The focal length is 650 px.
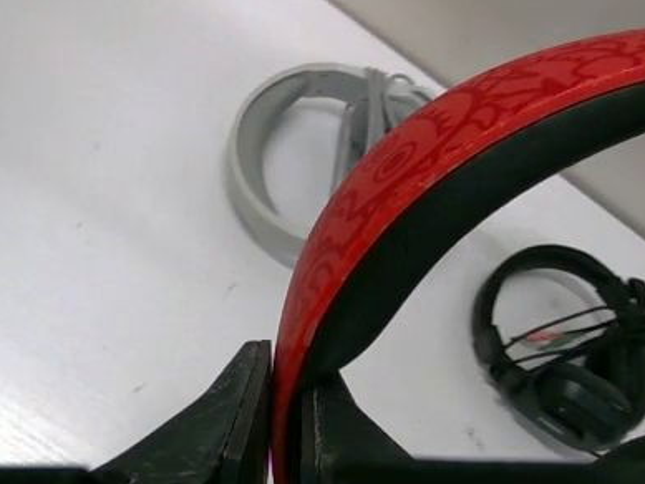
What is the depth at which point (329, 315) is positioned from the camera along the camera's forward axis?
114mm

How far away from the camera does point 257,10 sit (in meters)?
0.626

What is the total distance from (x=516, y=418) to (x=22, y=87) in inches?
19.20

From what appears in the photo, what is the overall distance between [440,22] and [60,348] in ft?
1.459

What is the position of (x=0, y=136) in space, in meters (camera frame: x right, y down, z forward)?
(-0.240, -0.078, 0.487)

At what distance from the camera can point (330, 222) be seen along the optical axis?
12.1 cm

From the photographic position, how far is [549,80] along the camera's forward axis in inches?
4.19

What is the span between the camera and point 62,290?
45.8 cm

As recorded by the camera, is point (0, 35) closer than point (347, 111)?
Yes

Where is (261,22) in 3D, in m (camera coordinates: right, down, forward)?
(-0.057, -0.204, 0.622)

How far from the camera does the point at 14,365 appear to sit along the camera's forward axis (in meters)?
0.427

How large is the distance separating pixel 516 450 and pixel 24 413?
1.282ft

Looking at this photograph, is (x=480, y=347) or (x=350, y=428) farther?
(x=480, y=347)

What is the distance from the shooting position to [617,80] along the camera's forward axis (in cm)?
10.1

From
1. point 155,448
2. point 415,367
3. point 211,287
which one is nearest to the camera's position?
point 155,448

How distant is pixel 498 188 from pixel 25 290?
41.8 centimetres

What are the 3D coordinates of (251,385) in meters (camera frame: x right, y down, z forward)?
(-0.012, 0.025, 0.110)

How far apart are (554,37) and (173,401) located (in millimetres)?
445

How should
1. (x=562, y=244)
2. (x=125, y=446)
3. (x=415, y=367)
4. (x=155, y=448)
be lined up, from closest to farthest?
(x=155, y=448) → (x=125, y=446) → (x=415, y=367) → (x=562, y=244)

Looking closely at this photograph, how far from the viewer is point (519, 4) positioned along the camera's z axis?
1.894 ft

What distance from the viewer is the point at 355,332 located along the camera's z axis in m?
0.116

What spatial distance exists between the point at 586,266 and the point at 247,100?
0.337 meters
